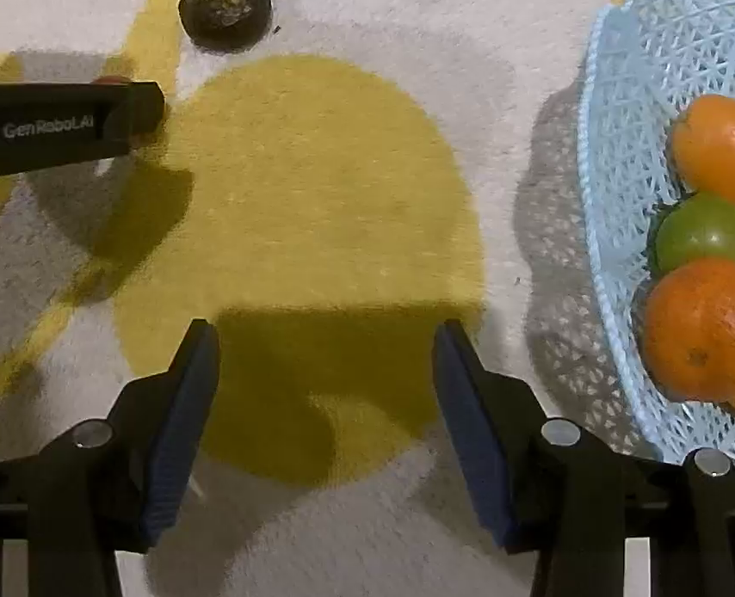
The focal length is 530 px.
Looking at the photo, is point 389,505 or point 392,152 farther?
point 392,152

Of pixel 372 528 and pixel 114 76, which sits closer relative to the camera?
pixel 372 528

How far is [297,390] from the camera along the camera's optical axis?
0.541 ft

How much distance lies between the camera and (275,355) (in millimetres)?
168

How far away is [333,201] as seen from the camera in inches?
6.96

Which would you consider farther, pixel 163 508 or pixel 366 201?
pixel 366 201

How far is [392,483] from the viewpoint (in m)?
0.156

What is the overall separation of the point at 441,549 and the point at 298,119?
0.156 m

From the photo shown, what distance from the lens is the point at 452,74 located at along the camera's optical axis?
18.2cm

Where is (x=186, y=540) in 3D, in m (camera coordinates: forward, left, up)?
(0.157, 0.057, -0.084)

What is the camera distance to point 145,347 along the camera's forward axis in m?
0.171

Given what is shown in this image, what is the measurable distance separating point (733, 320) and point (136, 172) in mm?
203

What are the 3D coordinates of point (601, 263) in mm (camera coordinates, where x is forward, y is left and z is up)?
(111, -53, 6)

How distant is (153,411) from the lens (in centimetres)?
8.7

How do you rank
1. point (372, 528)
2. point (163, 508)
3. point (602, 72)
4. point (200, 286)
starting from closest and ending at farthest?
point (163, 508), point (602, 72), point (372, 528), point (200, 286)

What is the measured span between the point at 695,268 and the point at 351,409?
107 millimetres

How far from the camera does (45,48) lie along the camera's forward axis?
20.3 cm

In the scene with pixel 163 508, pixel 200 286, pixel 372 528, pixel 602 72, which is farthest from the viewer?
pixel 200 286

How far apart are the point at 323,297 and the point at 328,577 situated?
3.64 inches

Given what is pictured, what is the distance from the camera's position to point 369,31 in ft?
0.621

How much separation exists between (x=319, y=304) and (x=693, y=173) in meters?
0.132

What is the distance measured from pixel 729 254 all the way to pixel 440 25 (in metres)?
0.137

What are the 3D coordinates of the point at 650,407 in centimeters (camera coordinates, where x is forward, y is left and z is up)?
(11.0, -6.6, -2.8)
